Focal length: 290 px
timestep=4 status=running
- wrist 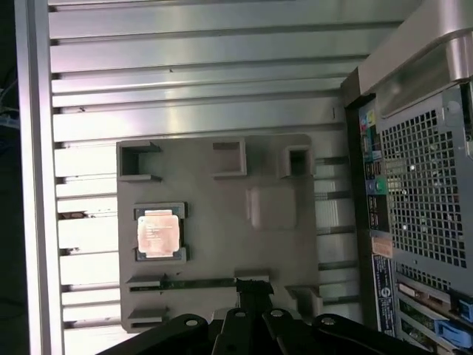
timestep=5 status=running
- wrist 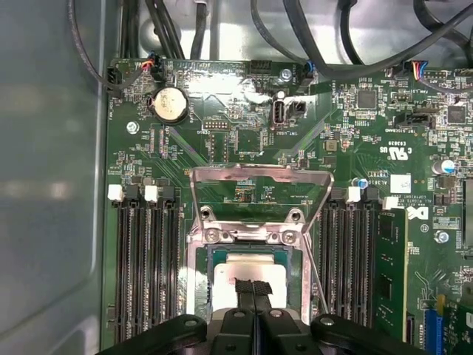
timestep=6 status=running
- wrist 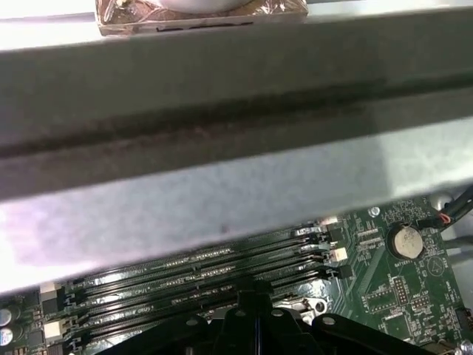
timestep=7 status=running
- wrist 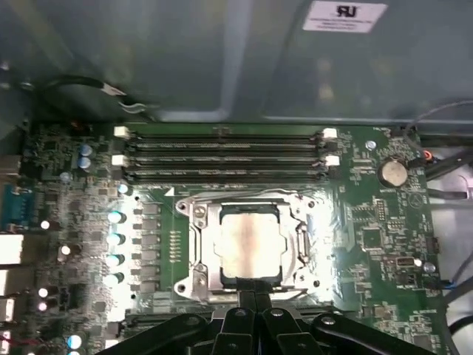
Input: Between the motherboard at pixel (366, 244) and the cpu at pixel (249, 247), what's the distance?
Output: Approximately 8.9 centimeters
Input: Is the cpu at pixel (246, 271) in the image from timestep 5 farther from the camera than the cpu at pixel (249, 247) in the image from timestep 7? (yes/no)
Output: No
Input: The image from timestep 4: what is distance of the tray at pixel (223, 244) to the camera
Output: Approximately 32.1 centimeters
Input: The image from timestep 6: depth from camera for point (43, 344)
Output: Approximately 15.0 centimeters
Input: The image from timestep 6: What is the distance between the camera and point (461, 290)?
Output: Approximately 20.6 centimeters
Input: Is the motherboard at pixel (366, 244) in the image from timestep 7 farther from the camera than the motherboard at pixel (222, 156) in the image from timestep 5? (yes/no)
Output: Yes
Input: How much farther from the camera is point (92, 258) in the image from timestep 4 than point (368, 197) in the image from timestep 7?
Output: 9.6 centimeters
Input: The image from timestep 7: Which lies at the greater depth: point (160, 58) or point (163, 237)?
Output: Point (163, 237)
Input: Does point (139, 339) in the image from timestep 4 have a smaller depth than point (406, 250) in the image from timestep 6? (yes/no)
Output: Yes
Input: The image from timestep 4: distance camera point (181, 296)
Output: Approximately 31.7 centimeters
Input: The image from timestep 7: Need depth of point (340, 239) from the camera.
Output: Approximately 21.7 centimeters
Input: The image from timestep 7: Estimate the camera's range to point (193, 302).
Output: Approximately 20.0 centimeters
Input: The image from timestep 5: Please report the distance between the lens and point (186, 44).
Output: Approximately 20.1 centimeters
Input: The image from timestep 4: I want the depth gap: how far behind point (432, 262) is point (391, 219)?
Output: Approximately 5.3 centimeters
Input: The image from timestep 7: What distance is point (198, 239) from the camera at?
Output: Approximately 20.4 centimeters
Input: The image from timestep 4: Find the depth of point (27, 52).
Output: Approximately 32.8 centimeters
